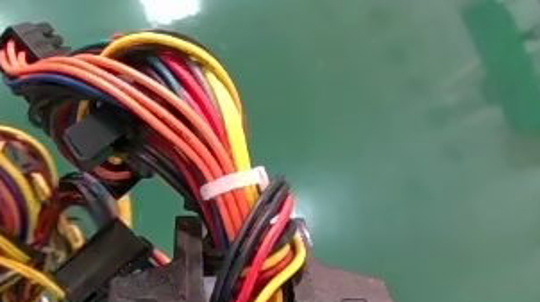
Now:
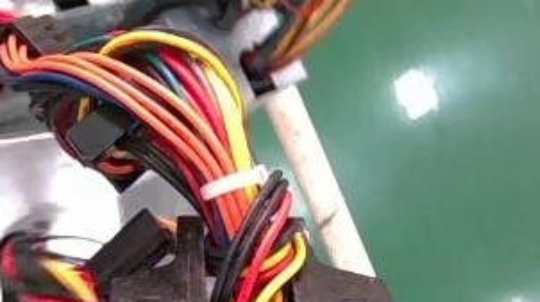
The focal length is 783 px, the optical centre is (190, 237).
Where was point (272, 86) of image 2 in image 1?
out of view
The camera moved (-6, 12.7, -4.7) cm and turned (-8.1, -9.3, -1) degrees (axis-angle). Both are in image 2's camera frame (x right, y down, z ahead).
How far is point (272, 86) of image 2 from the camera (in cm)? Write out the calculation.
Match in image 1: out of view, so can't triangulate
Depth by eye ≈ 44.0 cm
